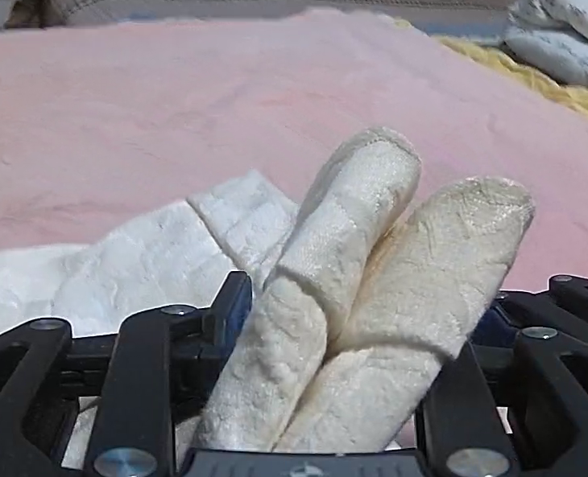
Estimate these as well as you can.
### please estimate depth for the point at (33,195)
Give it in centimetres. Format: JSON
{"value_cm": 35.3}

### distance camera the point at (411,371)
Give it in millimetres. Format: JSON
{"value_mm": 83}

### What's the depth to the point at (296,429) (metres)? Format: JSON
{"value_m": 0.084}

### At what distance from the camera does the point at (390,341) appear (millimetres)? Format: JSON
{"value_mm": 86}

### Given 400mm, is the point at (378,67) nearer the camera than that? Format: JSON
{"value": false}

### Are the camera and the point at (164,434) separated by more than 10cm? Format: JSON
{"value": false}

